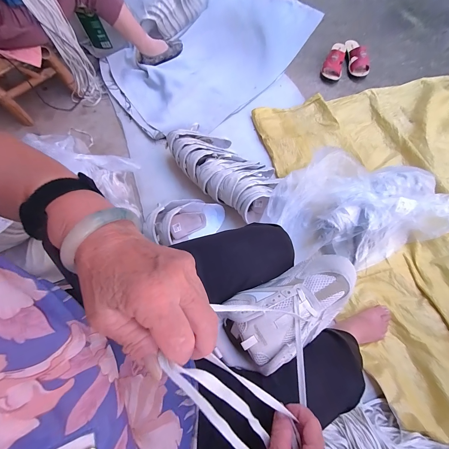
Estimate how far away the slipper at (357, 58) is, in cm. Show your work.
Edge pixels: (355, 40), (360, 77)
Actual size across the line of sight ≈ 16.7 cm
Size in pixels = √((360 - 355)² + (77 - 40)²) = 37 px
Focal length ≈ 250 px
Distance from the camera = focal length · actual size / size in pixels = 250 · 16.7 / 37 = 112.8 cm
